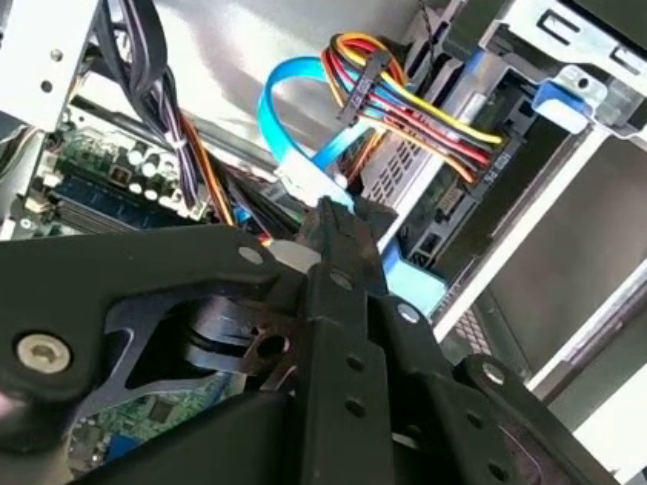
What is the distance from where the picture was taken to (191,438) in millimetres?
74

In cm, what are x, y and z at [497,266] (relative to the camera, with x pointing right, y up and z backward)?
(6.3, -0.9, -22.4)

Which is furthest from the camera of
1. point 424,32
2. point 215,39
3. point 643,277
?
point 215,39

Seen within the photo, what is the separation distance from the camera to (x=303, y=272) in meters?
0.12

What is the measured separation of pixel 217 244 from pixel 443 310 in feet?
0.47

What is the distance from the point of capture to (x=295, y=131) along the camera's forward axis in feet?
1.18

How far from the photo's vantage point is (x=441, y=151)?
202 mm

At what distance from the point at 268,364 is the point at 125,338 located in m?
0.03

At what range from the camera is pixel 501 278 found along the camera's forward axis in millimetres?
332

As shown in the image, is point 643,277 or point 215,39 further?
point 215,39

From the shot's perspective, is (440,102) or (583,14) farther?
(440,102)

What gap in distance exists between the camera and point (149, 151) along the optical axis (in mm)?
344

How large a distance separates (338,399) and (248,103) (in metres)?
0.29

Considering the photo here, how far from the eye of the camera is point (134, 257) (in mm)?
96

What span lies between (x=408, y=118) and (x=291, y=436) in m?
0.14

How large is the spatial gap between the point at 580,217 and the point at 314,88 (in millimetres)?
157

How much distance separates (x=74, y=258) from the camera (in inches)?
3.47

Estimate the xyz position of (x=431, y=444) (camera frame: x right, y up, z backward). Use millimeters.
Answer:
(16, -30, -90)

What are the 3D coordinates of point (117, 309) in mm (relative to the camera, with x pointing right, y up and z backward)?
(-29, -10, -85)

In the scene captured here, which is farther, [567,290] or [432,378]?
[567,290]

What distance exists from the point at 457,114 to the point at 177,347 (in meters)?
0.14

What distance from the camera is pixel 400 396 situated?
0.336 ft

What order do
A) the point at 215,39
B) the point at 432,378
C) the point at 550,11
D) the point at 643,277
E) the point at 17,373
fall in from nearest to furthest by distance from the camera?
the point at 17,373, the point at 432,378, the point at 550,11, the point at 643,277, the point at 215,39
